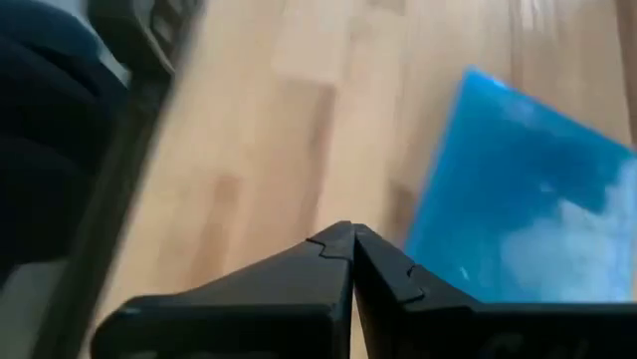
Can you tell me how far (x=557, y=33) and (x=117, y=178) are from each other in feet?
1.025

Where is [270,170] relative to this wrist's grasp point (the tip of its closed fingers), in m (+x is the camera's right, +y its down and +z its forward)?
(-0.039, -0.024, 0.068)

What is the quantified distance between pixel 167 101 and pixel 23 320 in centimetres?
12.0

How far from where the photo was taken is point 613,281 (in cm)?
19.9

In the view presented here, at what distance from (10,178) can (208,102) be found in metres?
0.099

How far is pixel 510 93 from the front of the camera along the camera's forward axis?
0.719ft

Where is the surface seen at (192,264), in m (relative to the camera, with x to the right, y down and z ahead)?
(-0.063, 0.042, 0.158)

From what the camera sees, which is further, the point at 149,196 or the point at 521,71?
the point at 521,71

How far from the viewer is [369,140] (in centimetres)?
19.3

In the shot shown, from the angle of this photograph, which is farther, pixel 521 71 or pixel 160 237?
pixel 521 71

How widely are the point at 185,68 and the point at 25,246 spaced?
0.117m

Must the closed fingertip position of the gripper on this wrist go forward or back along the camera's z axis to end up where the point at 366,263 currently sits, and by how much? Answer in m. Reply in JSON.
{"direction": "back", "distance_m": 0.029}

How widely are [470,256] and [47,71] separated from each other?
0.820 feet

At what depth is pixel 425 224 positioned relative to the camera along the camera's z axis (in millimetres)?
186

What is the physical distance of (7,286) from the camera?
0.143 metres

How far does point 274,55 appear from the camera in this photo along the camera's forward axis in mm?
195

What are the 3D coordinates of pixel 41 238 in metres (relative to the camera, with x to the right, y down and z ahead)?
(-0.131, 0.028, 0.149)

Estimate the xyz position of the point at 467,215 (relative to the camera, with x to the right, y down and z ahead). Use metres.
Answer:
(0.087, 0.022, 0.192)

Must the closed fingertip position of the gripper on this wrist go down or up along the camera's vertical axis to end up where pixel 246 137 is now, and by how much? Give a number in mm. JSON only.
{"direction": "up", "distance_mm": 42}

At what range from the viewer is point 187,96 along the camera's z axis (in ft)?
0.586

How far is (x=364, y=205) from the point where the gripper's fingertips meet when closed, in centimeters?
7.4

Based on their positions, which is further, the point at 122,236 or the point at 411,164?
the point at 411,164

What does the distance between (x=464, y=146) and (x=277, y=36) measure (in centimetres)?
13.5

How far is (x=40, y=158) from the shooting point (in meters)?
0.157

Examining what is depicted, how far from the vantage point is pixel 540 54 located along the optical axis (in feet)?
0.768
